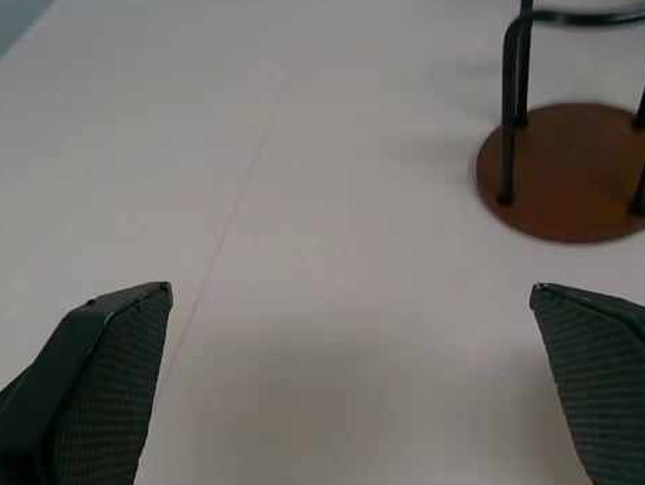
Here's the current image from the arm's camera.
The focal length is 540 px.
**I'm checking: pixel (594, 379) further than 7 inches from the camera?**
No.

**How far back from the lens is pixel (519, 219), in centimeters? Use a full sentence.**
Along the camera's viewing axis, pixel (519, 219) is 30.3 centimeters out.

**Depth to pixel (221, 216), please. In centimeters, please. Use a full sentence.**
Pixel (221, 216) sits 37.1 centimeters from the camera.

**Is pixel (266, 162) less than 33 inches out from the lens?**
Yes.

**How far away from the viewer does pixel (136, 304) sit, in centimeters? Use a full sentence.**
Pixel (136, 304) lies at roughly 8.3 centimeters from the camera.

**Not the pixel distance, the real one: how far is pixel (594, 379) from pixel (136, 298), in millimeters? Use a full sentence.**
The 3D distance between pixel (594, 379) and pixel (136, 298) comes to 73 millimeters.

